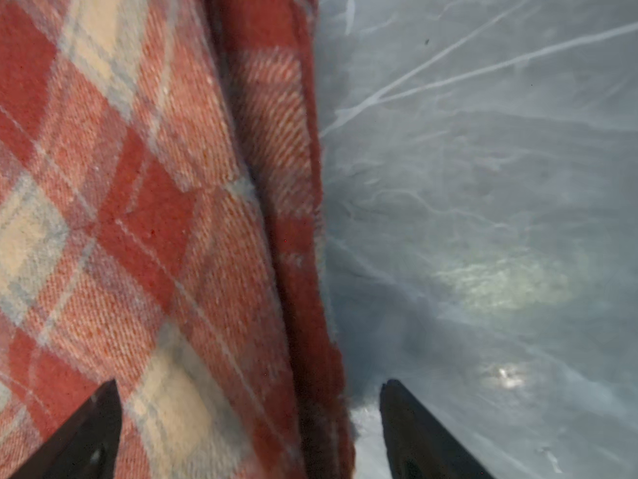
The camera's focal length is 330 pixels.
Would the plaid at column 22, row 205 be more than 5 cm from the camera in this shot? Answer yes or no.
yes
